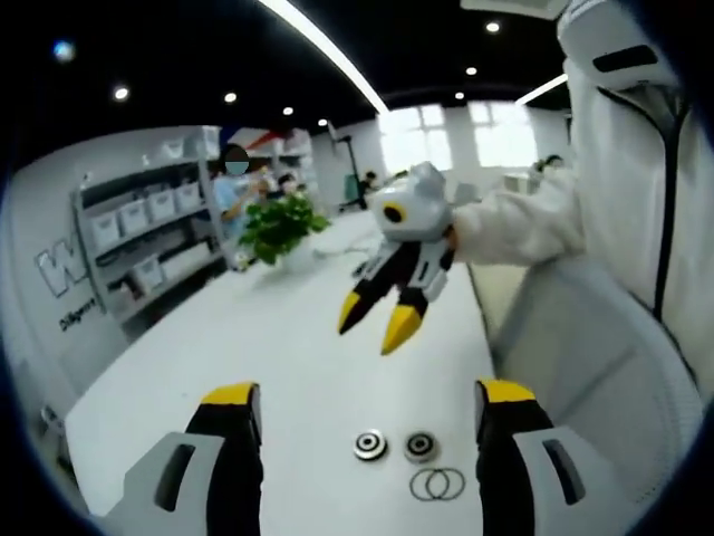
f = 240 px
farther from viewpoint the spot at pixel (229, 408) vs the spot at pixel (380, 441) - the spot at pixel (380, 441)
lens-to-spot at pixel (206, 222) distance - 255.2 cm
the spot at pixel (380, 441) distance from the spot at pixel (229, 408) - 23.5 cm
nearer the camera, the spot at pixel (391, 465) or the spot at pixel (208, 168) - the spot at pixel (391, 465)
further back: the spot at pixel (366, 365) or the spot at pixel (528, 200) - the spot at pixel (366, 365)
